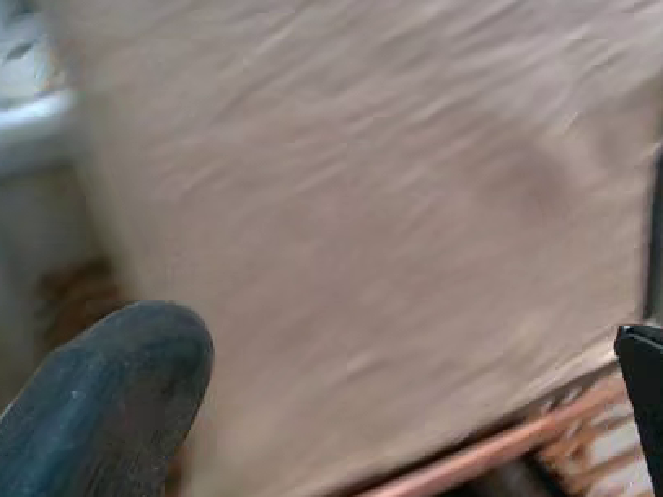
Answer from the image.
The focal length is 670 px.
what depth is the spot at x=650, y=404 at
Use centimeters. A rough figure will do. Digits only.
9
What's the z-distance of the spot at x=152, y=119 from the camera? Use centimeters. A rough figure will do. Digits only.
28
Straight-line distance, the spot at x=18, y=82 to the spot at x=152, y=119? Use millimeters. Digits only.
708
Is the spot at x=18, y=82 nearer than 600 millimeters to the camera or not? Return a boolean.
False
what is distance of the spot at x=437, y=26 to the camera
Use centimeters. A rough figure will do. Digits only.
31
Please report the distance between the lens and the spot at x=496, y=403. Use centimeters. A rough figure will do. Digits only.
41
